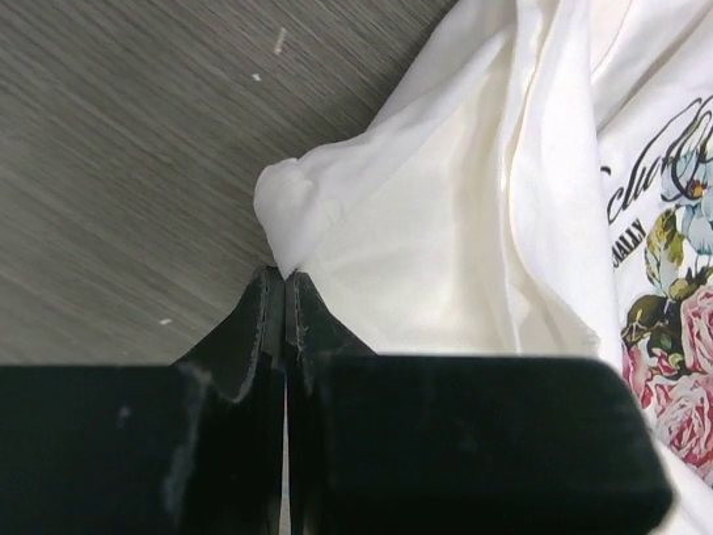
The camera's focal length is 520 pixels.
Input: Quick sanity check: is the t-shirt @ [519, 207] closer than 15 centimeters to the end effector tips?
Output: yes
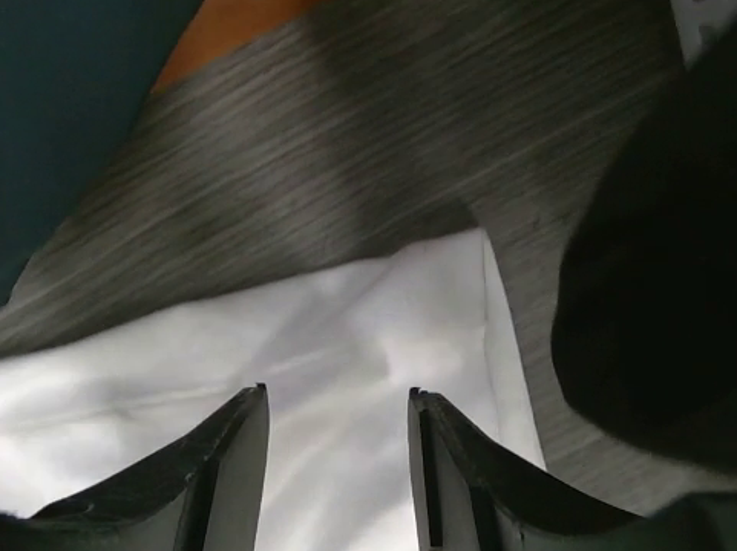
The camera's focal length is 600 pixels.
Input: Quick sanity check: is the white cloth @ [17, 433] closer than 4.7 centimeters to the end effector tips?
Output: no
